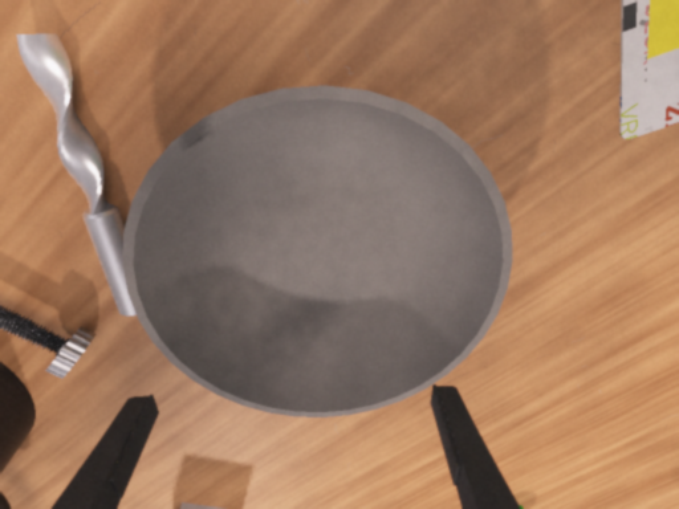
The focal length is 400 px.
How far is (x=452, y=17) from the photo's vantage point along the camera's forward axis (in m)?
0.115

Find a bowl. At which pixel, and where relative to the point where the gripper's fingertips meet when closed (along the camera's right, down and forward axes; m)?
[317, 251], offset (0.003, -0.037, 0.047)

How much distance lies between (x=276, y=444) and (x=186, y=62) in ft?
0.582

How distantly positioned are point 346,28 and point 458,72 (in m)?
0.036

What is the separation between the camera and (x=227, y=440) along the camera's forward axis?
7.91 inches

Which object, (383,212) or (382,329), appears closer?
(383,212)

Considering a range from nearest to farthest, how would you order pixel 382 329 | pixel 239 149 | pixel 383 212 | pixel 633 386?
pixel 239 149
pixel 383 212
pixel 382 329
pixel 633 386

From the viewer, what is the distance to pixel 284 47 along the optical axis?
0.117 metres

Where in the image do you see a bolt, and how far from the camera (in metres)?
(49,341), 0.150 metres

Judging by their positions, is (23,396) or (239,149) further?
(23,396)

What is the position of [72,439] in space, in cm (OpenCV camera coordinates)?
(-13.0, 9.0, 19.4)

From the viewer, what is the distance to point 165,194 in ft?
0.373

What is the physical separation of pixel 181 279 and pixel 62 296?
0.056 metres

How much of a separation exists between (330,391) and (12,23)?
0.154 metres

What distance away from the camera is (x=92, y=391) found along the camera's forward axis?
179mm

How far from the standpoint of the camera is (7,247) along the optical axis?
14.3cm

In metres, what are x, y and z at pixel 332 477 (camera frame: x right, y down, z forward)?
(-0.004, 0.124, 0.221)

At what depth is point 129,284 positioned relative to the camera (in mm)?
121

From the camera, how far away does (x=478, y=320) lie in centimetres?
13.8
